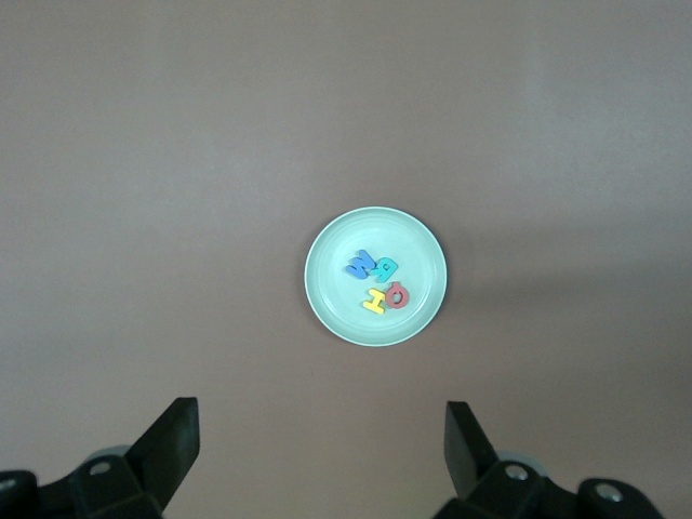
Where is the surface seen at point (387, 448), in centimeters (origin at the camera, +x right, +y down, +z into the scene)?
(6.0, 28.7, 65.2)

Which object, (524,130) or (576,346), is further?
(576,346)

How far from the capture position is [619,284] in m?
0.609

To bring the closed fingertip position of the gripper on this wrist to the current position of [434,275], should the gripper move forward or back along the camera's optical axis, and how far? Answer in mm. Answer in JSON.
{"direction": "forward", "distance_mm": 435}

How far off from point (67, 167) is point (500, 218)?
633 millimetres

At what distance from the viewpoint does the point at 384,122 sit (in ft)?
1.929

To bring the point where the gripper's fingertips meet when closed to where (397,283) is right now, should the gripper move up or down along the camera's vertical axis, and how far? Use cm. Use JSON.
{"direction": "up", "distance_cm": 3.4}

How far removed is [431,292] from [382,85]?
0.298 m

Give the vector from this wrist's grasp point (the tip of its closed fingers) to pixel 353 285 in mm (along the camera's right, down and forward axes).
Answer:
(16, -30, 450)

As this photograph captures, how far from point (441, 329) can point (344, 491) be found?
12.01 inches

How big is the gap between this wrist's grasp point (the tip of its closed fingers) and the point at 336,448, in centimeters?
54.0

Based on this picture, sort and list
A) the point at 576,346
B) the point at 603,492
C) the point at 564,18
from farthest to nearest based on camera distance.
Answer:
1. the point at 576,346
2. the point at 564,18
3. the point at 603,492

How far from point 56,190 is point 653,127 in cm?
86.0

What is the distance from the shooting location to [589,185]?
0.591 meters

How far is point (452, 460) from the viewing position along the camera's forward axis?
0.140m

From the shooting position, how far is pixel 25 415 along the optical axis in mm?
660

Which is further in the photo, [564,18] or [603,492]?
[564,18]

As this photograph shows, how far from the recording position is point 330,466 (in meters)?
0.659

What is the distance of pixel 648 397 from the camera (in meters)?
0.631

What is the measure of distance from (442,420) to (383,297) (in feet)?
0.708

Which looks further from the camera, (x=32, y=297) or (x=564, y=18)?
(x=32, y=297)

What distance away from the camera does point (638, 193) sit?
1.939ft

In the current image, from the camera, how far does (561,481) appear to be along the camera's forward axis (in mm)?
652

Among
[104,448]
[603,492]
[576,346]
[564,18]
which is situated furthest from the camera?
[104,448]

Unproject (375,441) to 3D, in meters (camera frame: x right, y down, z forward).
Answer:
(0.041, 0.277, 0.651)

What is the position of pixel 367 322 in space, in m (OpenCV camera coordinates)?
(0.026, 0.086, 0.618)

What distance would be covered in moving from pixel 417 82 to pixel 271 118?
0.210 metres
